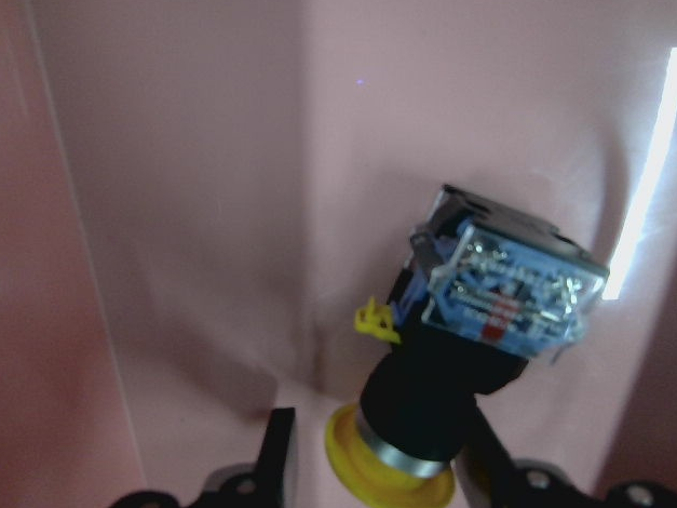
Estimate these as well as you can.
Verify: the spot at pixel (517, 261) has smaller depth from the camera than the spot at pixel (365, 480).
yes
Verify: the spot at pixel (215, 435) has smaller depth from the camera than the button located at (438, 404).
no
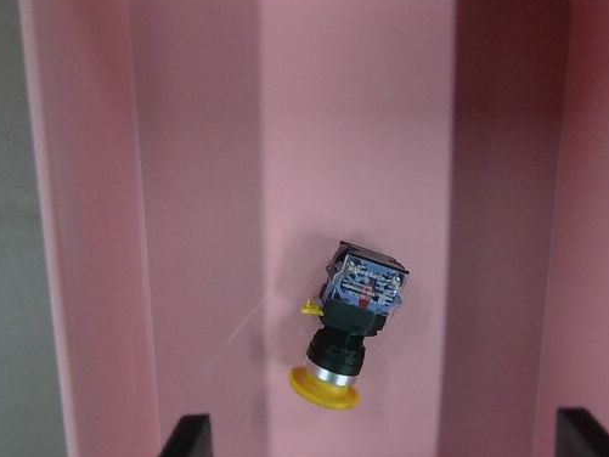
Verify: the pink bin located at (94, 232) has smaller depth from the camera than the spot at pixel (321, 312).
yes
Verify: the button located at (350, 321) has smaller depth from the camera than the spot at pixel (39, 120).
no
